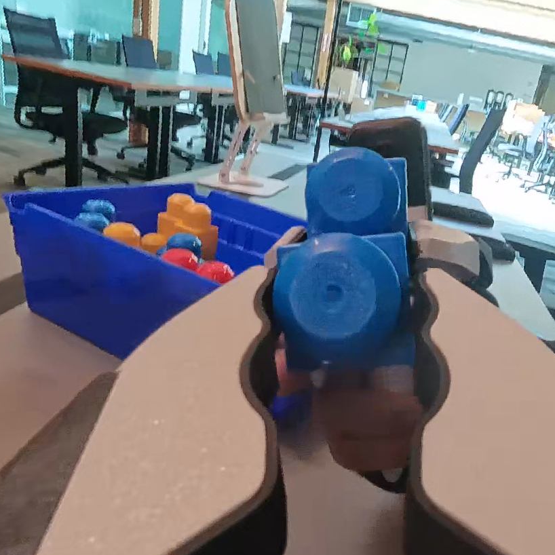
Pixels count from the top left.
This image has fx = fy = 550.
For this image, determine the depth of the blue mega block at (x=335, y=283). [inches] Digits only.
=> 4.5
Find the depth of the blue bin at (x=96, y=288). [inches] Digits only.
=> 17.6
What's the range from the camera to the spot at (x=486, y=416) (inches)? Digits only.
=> 3.1
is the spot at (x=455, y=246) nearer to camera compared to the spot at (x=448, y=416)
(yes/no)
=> No
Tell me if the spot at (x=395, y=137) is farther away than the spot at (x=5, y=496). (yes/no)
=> Yes
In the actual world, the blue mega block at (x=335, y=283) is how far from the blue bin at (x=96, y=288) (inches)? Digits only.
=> 14.3
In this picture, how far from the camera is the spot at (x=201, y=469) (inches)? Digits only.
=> 3.0
